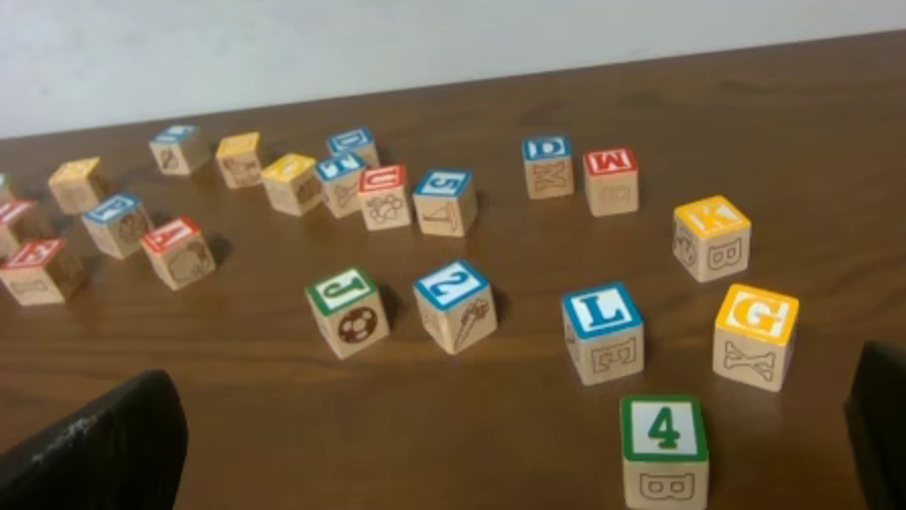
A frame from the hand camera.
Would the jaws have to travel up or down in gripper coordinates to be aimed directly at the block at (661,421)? down
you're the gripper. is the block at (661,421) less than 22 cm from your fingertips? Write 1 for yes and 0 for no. 1
